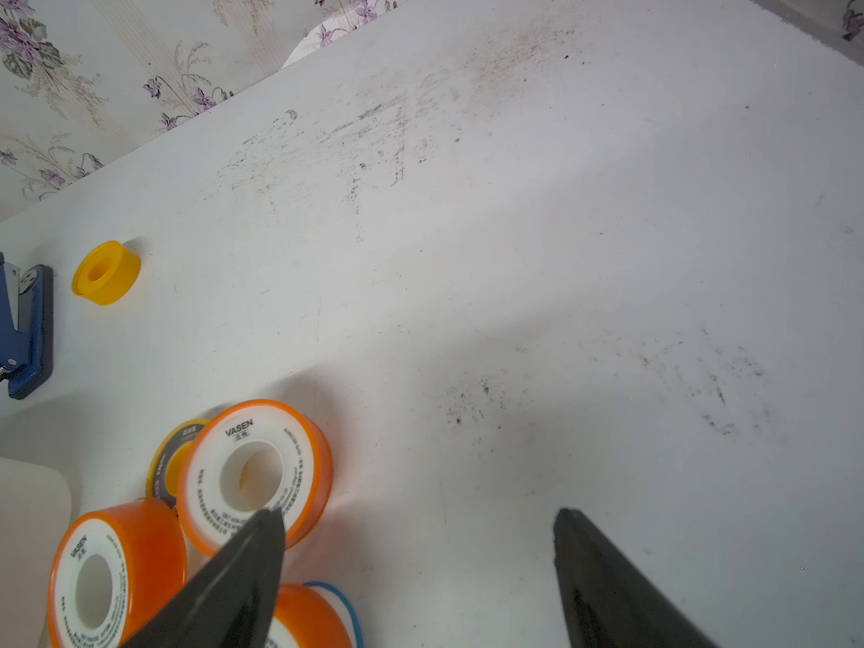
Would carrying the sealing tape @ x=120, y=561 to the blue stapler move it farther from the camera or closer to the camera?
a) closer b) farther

b)

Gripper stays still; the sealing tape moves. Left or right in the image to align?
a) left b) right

b)

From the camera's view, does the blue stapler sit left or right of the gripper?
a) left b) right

a)

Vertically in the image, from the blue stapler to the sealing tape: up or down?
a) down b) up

a)

